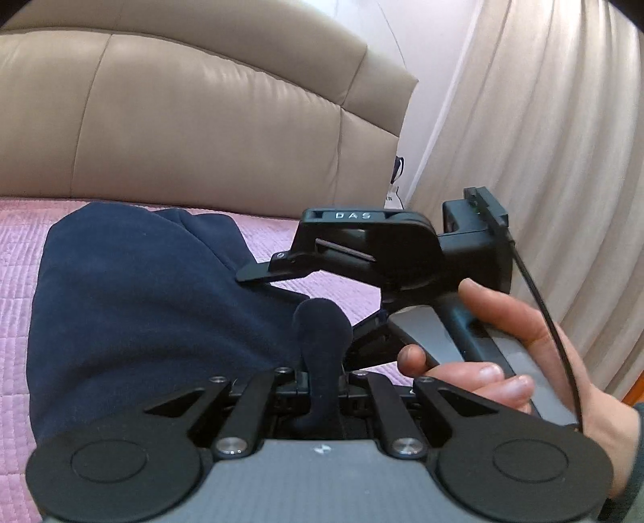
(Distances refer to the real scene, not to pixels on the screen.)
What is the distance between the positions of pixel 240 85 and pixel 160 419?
24.85 inches

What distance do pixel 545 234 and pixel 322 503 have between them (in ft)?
4.22

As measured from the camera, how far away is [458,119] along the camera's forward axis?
3.885 feet

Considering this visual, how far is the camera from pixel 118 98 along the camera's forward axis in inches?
13.85

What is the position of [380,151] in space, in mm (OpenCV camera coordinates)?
(182, -405, 865)

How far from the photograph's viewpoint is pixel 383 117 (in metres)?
0.83

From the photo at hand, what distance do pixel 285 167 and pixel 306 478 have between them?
0.68m

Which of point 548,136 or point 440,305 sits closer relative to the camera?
point 440,305

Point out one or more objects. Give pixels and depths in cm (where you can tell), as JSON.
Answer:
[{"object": "beige headboard", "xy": [201, 132], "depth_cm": 48.6}, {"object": "navy garment", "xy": [133, 305]}]

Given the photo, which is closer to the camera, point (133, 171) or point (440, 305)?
point (440, 305)

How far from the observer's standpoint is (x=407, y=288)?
0.568 ft

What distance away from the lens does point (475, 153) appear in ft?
3.73

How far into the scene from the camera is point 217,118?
1.630 feet

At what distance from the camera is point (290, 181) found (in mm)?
679

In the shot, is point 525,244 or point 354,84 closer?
point 354,84

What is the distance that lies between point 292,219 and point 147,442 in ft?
2.33

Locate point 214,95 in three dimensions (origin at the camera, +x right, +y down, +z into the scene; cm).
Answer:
(-20.3, -35.8, 47.5)

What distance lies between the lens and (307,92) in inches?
25.30
